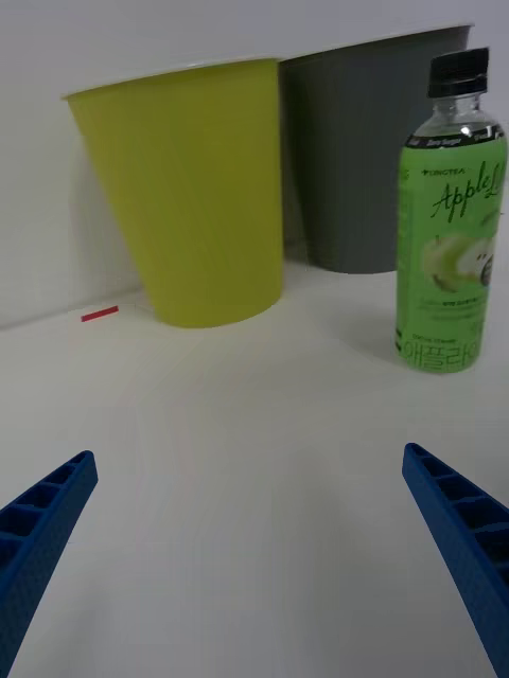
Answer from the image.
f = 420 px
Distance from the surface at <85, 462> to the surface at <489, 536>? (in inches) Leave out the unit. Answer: 4.8
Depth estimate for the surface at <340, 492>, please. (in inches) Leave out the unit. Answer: 9.0
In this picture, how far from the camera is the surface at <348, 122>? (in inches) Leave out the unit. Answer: 16.0
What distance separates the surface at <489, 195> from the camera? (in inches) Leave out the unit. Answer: 9.8
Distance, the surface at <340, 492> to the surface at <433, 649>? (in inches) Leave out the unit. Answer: 3.3
